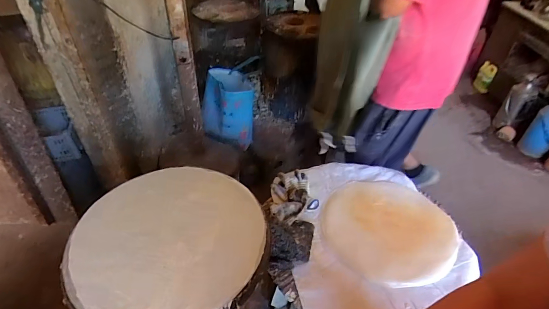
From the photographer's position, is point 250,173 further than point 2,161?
Yes

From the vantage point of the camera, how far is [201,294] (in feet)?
1.902

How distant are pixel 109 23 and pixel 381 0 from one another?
94.9 centimetres

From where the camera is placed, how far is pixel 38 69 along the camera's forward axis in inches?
64.01

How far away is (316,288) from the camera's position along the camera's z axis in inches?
32.47

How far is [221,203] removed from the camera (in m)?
0.739

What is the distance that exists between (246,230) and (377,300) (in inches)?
15.40

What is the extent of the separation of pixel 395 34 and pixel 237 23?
0.908m

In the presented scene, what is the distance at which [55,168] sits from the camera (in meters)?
1.545

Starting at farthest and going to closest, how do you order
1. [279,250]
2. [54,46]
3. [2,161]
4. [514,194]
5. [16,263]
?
[514,194] → [16,263] → [2,161] → [54,46] → [279,250]

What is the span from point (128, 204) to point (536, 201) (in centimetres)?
244.0

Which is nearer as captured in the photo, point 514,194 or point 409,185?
point 409,185

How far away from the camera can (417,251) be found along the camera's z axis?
3.030ft

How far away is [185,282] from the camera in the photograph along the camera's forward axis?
0.591 m

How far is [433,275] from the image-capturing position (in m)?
0.873

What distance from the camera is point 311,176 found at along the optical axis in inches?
45.12

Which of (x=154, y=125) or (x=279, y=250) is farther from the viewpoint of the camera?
(x=154, y=125)

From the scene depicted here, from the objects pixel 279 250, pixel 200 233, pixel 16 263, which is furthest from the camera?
pixel 16 263

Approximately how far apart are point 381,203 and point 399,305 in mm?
333

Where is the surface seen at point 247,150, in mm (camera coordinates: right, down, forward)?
(-158, -23, 1945)

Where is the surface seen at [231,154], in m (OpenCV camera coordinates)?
(-0.247, -0.001, 1.930)

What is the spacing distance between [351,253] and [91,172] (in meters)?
1.442

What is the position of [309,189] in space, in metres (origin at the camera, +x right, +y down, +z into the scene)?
(0.115, 0.114, 1.089)
